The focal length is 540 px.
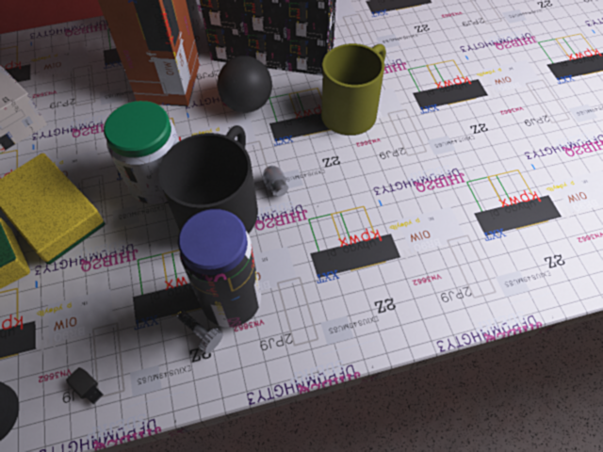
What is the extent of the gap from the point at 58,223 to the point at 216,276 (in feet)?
0.74

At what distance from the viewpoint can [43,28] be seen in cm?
76.2

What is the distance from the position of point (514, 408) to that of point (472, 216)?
0.86 metres

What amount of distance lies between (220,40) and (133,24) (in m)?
0.14

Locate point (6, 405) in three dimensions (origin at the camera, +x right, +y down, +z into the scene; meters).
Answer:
(-0.259, 0.157, 0.475)

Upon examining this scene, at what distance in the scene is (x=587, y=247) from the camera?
57.6 centimetres

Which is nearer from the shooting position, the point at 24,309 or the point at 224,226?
the point at 224,226

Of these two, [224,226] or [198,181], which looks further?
[198,181]

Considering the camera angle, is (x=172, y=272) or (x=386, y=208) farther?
(x=386, y=208)

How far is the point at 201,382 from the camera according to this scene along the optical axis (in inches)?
19.98

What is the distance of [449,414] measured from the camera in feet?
4.16

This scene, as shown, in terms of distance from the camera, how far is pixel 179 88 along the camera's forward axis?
2.150 feet

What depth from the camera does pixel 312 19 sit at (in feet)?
2.08

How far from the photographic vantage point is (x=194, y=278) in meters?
0.44

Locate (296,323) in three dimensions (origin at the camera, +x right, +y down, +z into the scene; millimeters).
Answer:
(-5, 96, 536)

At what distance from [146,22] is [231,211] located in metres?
0.23

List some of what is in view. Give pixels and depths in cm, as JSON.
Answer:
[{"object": "jar", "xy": [140, 147], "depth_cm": 52.6}, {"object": "ball", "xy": [244, 84], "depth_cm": 62.4}]

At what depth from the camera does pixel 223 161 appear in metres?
0.59
